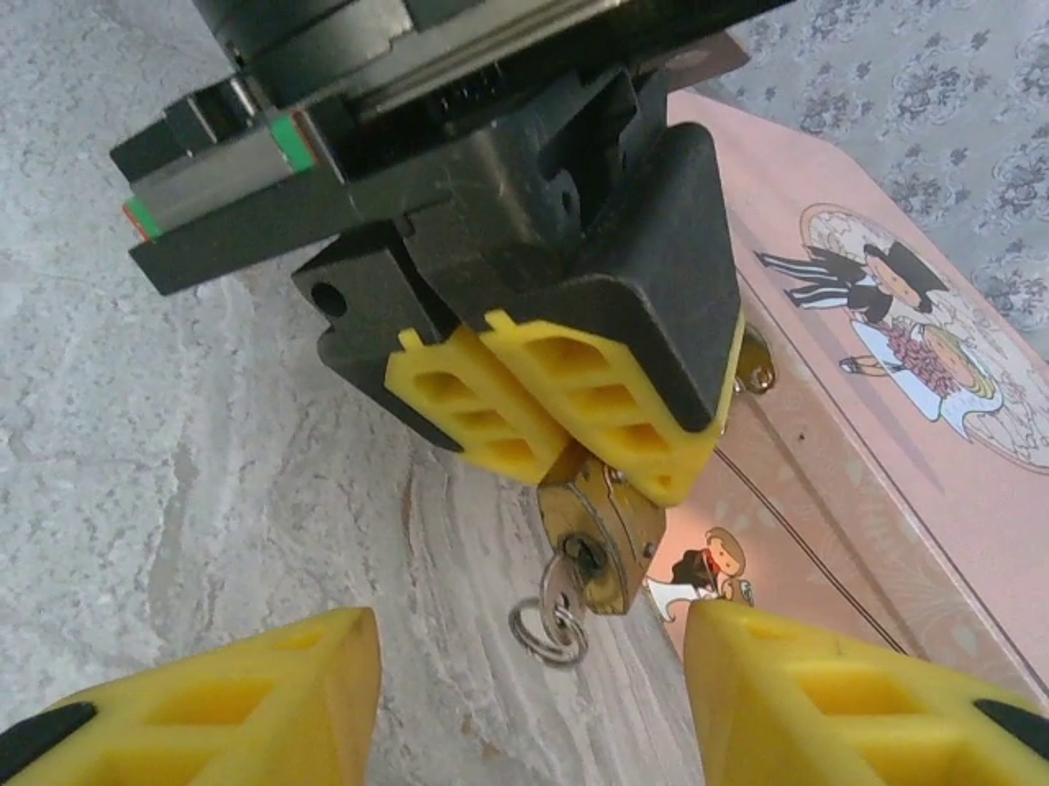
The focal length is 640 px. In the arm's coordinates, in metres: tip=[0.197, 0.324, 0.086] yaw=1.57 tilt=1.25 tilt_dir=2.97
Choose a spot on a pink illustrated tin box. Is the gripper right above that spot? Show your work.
Pink illustrated tin box: at (885, 410)
Where the gripper would land: (388, 756)
Error right in the image: about 0.092 m
Error up in the image: about 0.067 m
Image right, in the arm's axes = (cos(yaw), sin(yaw)) = (cos(1.57), sin(1.57)) = (0.001, 1.000)
Image up, in the arm's axes = (-sin(yaw), cos(yaw)) = (-1.000, 0.001)
Move = error right * image right + error up * image up = 0.092 * (0.001, 1.000) + 0.067 * (-1.000, 0.001) = (-0.067, 0.092) m
Target = tip + move = (0.197, 0.324) + (-0.067, 0.092) = (0.130, 0.416) m
Length of the move = sqrt((-0.067)^2 + 0.092^2) = 0.114 m
Lined up (within 0.02 m)? 0.114 >= 0.02, so no
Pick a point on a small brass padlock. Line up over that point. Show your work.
Small brass padlock: at (603, 541)
Where the gripper would land: (388, 756)
Error right in the image: about 0.015 m
Error up in the image: about 0.021 m
Image right, in the arm's axes = (cos(yaw), sin(yaw)) = (cos(1.57), sin(1.57)) = (0.001, 1.000)
Image up, in the arm's axes = (-sin(yaw), cos(yaw)) = (-1.000, 0.001)
Move = error right * image right + error up * image up = 0.015 * (0.001, 1.000) + 0.021 * (-1.000, 0.001) = (-0.021, 0.015) m
Target = tip + move = (0.197, 0.324) + (-0.021, 0.015) = (0.176, 0.339) m
Length of the move = sqrt((-0.021)^2 + 0.015^2) = 0.026 m
Lined up to begin with (within 0.02 m)? 0.026 >= 0.02, so no
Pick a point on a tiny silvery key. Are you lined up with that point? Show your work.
Tiny silvery key: at (567, 587)
Where the gripper would land: (388, 756)
Error right in the image: about 0.015 m
Error up in the image: about 0.017 m
Image right, in the arm's axes = (cos(yaw), sin(yaw)) = (cos(1.57), sin(1.57)) = (0.001, 1.000)
Image up, in the arm's axes = (-sin(yaw), cos(yaw)) = (-1.000, 0.001)
Move = error right * image right + error up * image up = 0.015 * (0.001, 1.000) + 0.017 * (-1.000, 0.001) = (-0.017, 0.015) m
Target = tip + move = (0.197, 0.324) + (-0.017, 0.015) = (0.180, 0.339) m
Length of the move = sqrt((-0.017)^2 + 0.015^2) = 0.023 m
Lined up (within 0.02 m)? 0.023 >= 0.02, so no
